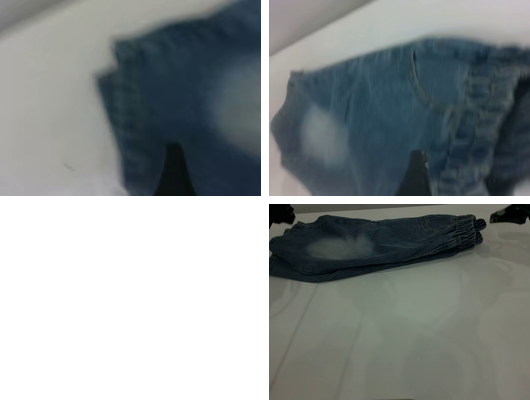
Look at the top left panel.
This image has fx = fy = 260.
### Which one is more in the foreground, pixel (183, 165) or pixel (64, 191)?
pixel (183, 165)

### checking depth order, pixel (44, 172) or pixel (45, 60) nearer the camera?
pixel (44, 172)

### How far away from the viewer does pixel (46, 115) sit?
~0.254m

### Pixel (46, 115) from pixel (183, 165), distance?
~0.186m

### Estimate depth: pixel (34, 141).
~0.248m

### What's the distance between pixel (45, 60) and pixel (74, 35)?
~0.040m

### i need the depth for pixel (74, 35)
~0.275m

